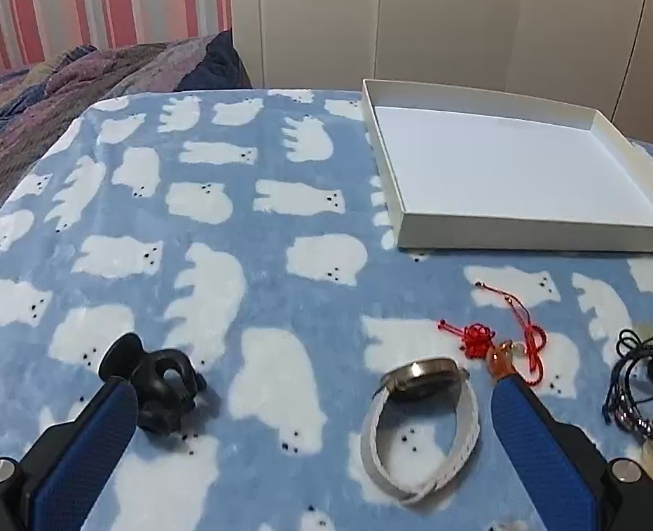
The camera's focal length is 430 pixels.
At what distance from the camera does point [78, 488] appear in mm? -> Approximately 72 mm.
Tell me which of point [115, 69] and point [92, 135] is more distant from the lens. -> Point [115, 69] lies farther out.
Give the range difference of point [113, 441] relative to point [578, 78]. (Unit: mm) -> Roughly -968 mm.
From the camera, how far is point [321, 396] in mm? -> It's roughly 235 mm from the lens.
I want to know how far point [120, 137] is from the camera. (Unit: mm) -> 414 mm.
